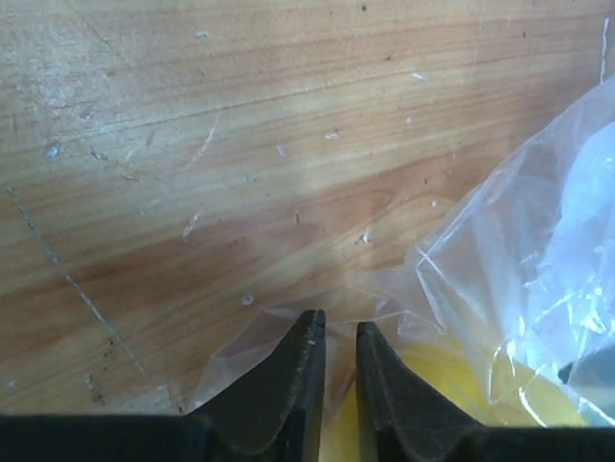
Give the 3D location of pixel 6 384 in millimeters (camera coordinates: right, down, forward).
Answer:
(-57, 29, 107)

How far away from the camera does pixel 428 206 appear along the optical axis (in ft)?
0.561

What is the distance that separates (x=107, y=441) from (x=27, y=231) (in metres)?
0.078

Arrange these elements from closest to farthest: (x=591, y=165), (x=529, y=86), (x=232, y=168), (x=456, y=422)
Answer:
(x=456, y=422), (x=232, y=168), (x=529, y=86), (x=591, y=165)

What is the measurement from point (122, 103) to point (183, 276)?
1.53 inches

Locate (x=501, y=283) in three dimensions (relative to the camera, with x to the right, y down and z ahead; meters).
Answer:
(0.072, 0.020, 0.204)

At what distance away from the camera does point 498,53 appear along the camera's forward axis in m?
0.171

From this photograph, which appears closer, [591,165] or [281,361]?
[281,361]

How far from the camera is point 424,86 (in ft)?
0.506

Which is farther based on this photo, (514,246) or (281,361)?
(514,246)

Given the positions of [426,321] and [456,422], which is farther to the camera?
[426,321]

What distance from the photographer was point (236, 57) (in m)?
0.117

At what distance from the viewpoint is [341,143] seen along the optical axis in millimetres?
142

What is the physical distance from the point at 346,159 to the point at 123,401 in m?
0.078

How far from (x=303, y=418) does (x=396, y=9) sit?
10.3 cm

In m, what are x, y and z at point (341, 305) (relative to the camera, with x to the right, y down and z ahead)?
(0.010, 0.021, 0.159)

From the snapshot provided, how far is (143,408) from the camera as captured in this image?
0.127 metres

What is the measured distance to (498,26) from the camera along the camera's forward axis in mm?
167

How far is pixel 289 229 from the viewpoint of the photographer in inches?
5.47

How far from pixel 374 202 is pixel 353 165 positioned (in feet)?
0.047

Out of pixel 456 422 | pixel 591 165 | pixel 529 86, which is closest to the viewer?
pixel 456 422

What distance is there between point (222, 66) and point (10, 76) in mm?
39

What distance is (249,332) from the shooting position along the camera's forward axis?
0.141 metres
